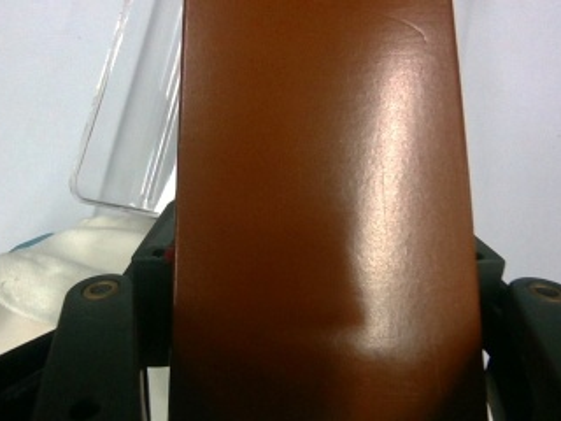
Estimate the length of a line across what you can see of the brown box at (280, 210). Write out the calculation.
True size ≈ 5.6 cm
Endpoints: (177, 210), (470, 210)
Size in pixels = 470 - 177 = 293 px
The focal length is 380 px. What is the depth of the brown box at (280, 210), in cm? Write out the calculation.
Depth = focal length × true size / size in pixels = 380 × 5.6 / 293 = 7.3 cm
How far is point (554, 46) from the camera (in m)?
0.240
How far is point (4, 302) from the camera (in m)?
0.135
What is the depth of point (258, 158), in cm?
7.3
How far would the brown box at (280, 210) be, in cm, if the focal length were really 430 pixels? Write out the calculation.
Depth = focal length × true size / size in pixels = 430 × 5.6 / 293 = 8.2 cm
